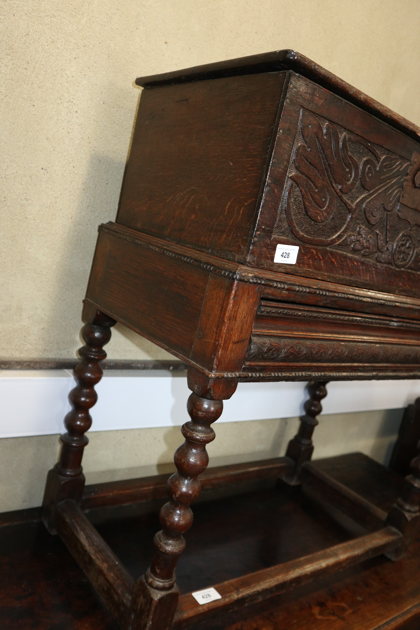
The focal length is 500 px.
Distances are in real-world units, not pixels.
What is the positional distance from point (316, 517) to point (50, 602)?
1.05 m

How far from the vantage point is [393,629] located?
1.42 metres

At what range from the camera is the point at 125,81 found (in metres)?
1.36

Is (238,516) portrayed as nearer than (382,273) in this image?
No

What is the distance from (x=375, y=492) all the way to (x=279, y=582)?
1.13 metres

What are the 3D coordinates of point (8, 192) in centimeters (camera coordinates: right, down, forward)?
(-51, -31, 124)

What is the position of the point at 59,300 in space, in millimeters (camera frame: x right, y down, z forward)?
(-426, -41, 1403)

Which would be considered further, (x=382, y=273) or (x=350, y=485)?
(x=350, y=485)

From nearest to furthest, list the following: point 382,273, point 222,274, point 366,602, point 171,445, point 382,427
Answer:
point 222,274, point 382,273, point 366,602, point 171,445, point 382,427

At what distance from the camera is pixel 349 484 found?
223 cm

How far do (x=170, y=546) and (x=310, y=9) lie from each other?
1713mm

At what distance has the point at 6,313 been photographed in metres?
1.32

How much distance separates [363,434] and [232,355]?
75.6 inches

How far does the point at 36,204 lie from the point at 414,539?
1816mm

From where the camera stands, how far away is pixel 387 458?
9.16ft

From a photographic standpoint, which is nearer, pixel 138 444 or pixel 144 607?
pixel 144 607

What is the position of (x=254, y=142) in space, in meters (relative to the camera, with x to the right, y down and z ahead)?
(0.08, -0.32, 0.91)

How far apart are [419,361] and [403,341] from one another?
0.12m

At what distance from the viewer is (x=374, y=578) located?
1620mm

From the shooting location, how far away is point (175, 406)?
1654mm

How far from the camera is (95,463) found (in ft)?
5.30

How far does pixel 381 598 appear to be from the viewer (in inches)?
60.1

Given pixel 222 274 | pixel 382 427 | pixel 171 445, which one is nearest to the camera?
pixel 222 274
